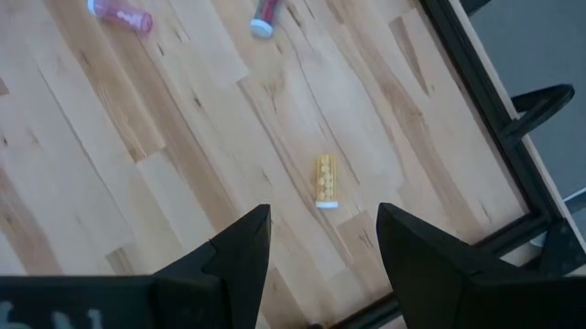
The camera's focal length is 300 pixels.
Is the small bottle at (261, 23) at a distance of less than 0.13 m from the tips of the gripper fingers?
no
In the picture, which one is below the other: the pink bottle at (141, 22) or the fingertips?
the fingertips
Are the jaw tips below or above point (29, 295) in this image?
above
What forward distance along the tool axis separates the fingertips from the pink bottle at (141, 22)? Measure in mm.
284 mm
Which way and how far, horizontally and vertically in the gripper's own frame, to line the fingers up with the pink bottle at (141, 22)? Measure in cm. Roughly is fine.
19 cm to the left, 9 cm up
